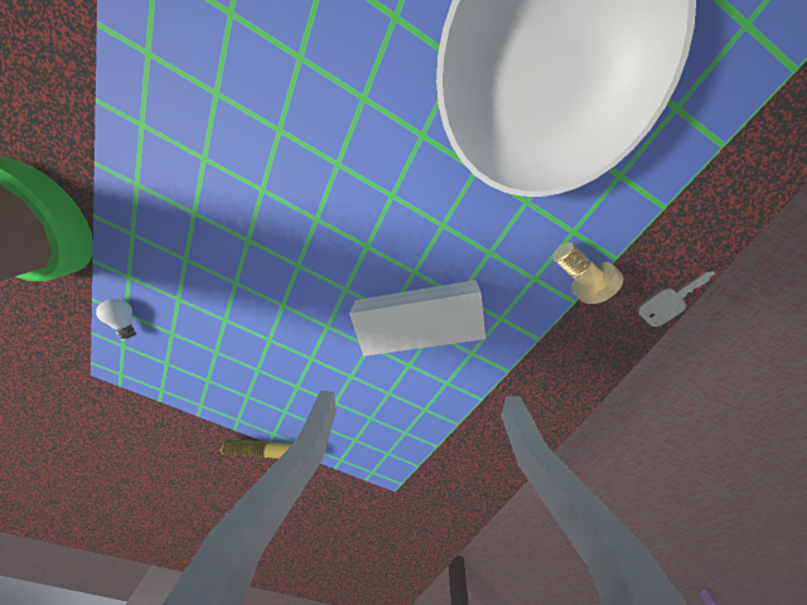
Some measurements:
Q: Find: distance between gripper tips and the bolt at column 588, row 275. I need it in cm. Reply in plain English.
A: Estimated at 14.8 cm.
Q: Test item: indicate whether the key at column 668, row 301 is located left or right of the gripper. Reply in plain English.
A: That's right.
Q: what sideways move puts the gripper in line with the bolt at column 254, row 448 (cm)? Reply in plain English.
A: 17.4 cm left to line up with the bolt at column 254, row 448.
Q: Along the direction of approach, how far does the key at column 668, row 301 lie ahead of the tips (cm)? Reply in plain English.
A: 10.1 cm in the pointing direction.
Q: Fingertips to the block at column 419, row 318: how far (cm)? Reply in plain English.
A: approx 8.7 cm
